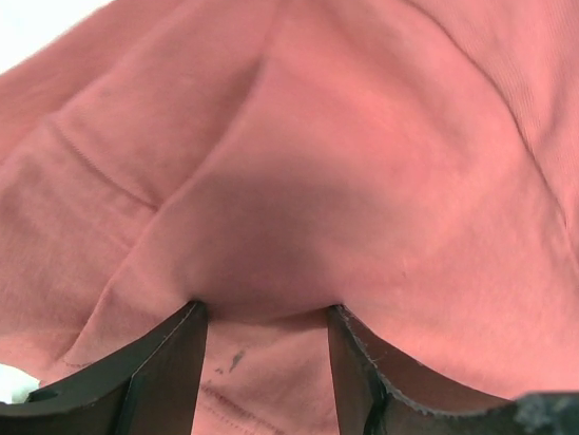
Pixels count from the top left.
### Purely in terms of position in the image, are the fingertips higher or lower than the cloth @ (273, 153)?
lower

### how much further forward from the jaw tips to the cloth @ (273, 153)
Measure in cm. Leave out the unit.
1.7

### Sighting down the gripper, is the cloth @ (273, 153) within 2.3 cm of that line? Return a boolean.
false

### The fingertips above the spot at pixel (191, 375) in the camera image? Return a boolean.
true

